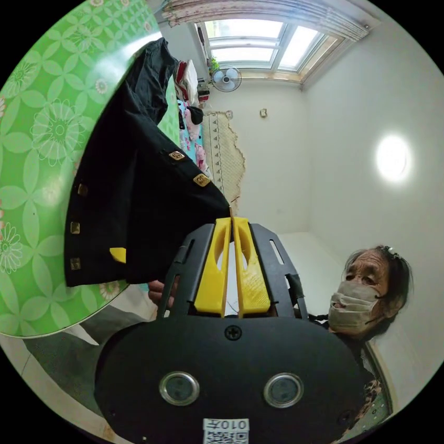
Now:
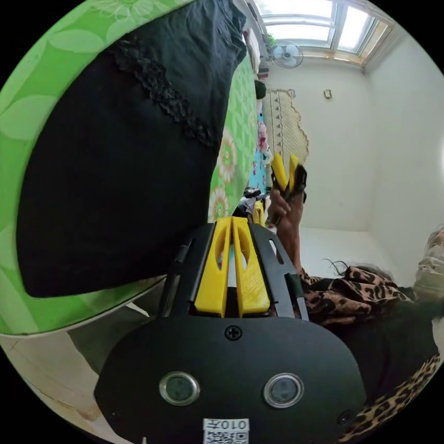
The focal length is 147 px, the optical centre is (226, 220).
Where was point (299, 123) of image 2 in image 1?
[235, 142]
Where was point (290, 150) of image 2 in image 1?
[227, 168]
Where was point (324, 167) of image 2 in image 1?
[261, 182]
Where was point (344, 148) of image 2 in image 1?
[280, 162]
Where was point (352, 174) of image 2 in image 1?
[289, 185]
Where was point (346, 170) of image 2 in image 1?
[283, 183]
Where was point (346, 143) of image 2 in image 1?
[282, 158]
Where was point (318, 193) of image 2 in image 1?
[259, 207]
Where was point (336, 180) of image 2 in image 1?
[275, 192]
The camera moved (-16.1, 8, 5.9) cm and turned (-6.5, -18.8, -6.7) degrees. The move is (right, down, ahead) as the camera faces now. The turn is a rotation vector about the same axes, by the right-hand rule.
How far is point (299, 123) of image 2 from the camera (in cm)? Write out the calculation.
In image 1: (235, 142)
Lens distortion: too large to triangulate
Estimated depth ~ 219.3 cm
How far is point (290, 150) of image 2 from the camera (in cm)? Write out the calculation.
In image 1: (227, 168)
Lens distortion: too large to triangulate
Estimated depth ~ 247.3 cm
